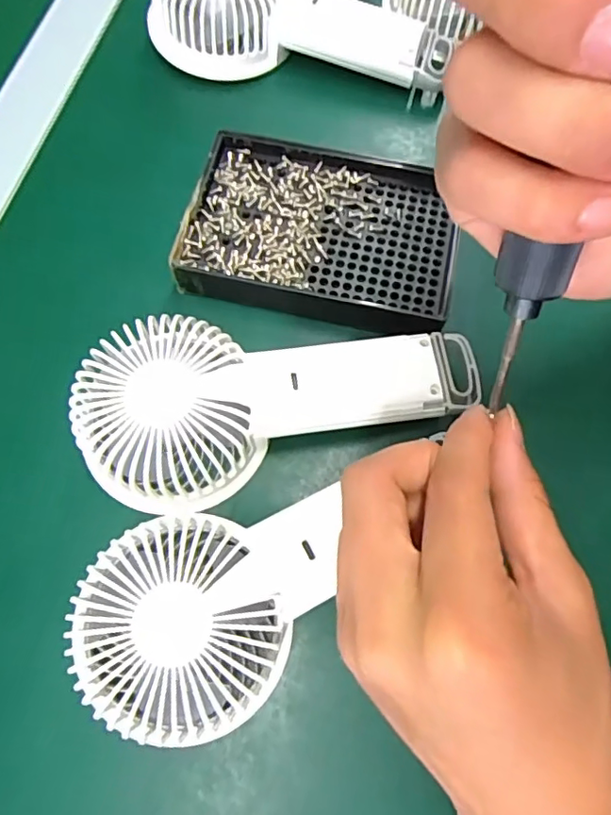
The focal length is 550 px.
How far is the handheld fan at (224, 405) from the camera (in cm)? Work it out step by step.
Edge pixels: (91, 476), (459, 335)
Actual size ≈ 17.6 cm
Size in pixels = √((459 - 91)² + (476 - 335)²) = 394 px
Depth = focal length × actual size / size in pixels = 550 × 17.6 / 394 = 24.6 cm
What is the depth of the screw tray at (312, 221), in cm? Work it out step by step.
Edge pixels: (187, 210), (453, 259)
Actual size ≈ 14.2 cm
Size in pixels = √((453 - 187)² + (259 - 210)²) = 270 px
Depth = focal length × actual size / size in pixels = 550 × 14.2 / 270 = 28.9 cm
